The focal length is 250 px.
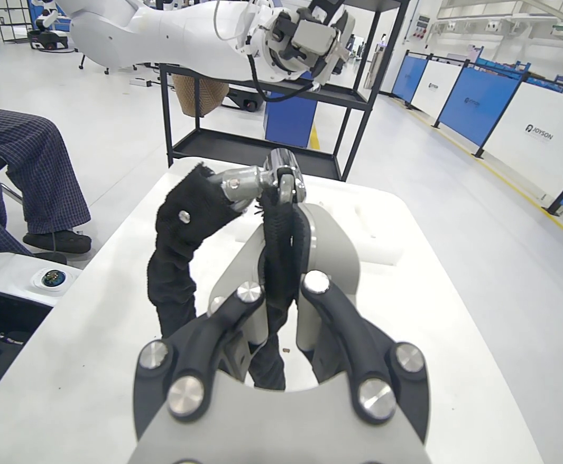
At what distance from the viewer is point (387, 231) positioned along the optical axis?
47.8cm

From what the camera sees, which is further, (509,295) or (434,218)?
(434,218)

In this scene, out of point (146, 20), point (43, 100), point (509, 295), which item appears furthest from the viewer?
point (43, 100)

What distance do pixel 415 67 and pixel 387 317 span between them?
5.627m

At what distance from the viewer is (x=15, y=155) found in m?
0.722

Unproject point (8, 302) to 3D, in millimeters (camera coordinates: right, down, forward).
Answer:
(-604, 157, 537)

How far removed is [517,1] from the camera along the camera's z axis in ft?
12.102

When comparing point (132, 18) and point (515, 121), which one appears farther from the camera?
point (515, 121)

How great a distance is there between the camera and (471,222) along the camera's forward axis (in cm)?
189.1

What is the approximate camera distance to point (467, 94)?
3409 millimetres

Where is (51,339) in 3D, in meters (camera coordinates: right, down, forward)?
(-0.258, 0.121, 0.278)

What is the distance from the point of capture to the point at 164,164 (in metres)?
1.694

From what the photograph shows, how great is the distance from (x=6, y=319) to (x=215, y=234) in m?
0.558

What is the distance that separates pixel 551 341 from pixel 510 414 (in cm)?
139.8

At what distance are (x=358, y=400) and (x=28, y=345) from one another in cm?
37.3

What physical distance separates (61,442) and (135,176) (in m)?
1.577

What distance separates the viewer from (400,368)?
0.068 meters

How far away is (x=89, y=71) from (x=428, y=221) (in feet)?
13.732

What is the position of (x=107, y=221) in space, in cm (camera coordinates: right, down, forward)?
(-82.8, -4.4, 119.5)

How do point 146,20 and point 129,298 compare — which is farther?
point 146,20

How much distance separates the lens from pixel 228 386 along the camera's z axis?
62 millimetres

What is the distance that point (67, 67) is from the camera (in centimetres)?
303.8

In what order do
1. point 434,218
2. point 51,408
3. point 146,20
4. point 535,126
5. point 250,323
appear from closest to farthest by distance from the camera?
1. point 250,323
2. point 51,408
3. point 146,20
4. point 434,218
5. point 535,126
